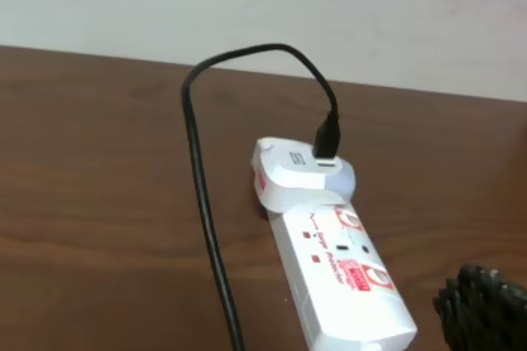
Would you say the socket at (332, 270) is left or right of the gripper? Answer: Right.
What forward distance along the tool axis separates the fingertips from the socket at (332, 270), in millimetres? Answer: Approximately 169 mm.
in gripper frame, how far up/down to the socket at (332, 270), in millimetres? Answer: Down: 128 mm.
